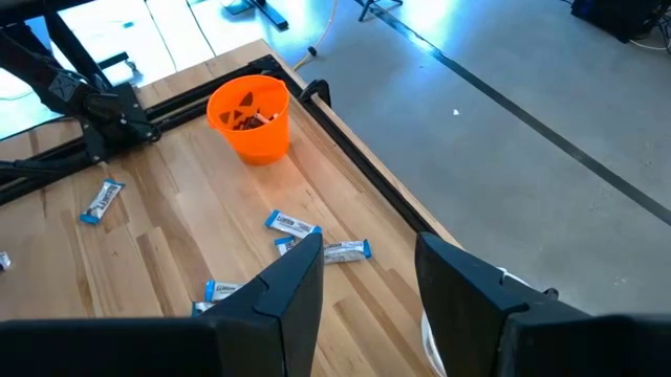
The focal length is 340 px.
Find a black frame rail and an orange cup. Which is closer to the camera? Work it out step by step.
Black frame rail: at (180, 109), depth ≈ 76.8 cm
Orange cup: at (255, 93), depth ≈ 67.2 cm
Depths: 67.2 < 76.8
Closer to the camera: orange cup
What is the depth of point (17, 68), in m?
0.507
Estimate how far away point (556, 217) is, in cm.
153.9
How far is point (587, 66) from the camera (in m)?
2.108
